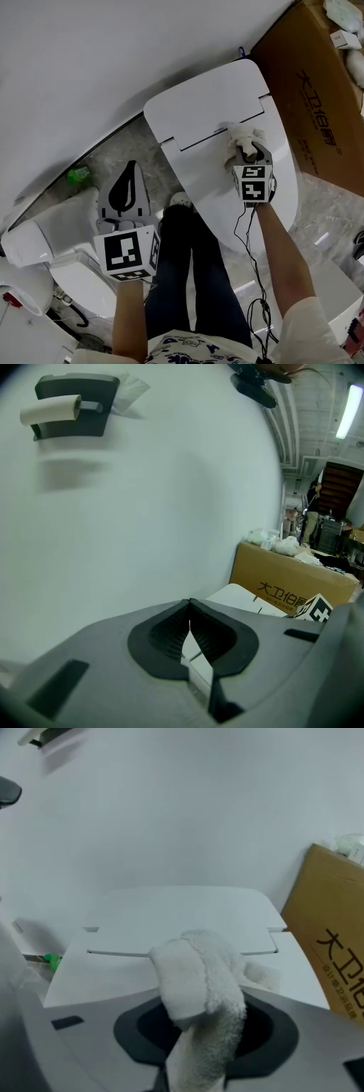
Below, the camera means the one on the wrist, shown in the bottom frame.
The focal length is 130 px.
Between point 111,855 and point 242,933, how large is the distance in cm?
40.8

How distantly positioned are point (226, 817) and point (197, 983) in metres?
0.387

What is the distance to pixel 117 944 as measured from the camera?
7.15 inches

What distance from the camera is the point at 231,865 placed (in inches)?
14.52

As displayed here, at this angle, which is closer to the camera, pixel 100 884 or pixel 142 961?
pixel 142 961

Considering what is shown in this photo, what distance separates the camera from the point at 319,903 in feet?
0.848

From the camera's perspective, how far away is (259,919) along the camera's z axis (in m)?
0.205

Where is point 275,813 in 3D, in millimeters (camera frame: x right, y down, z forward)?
(256, -295, 262)

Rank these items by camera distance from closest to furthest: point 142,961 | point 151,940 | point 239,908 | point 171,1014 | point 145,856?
point 171,1014, point 142,961, point 151,940, point 239,908, point 145,856

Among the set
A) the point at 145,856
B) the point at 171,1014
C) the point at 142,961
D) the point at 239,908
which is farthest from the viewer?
the point at 145,856

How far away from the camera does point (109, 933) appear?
0.201 meters

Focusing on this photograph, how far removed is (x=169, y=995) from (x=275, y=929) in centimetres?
21.0

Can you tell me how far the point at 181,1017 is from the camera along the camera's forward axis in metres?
0.061

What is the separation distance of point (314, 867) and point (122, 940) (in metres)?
0.564

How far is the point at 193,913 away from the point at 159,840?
244mm

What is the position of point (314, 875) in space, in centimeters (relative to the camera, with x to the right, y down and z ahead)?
(42.6, -13.3, 27.6)

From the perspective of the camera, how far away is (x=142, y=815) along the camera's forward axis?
298mm

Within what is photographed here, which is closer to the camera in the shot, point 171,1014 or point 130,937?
point 171,1014

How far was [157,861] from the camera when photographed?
37.1 cm

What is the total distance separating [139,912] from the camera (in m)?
0.237

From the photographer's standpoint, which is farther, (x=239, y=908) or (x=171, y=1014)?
(x=239, y=908)

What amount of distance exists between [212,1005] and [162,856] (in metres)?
0.376

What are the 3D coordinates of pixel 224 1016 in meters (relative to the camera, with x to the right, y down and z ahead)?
(0.022, 0.062, 0.056)
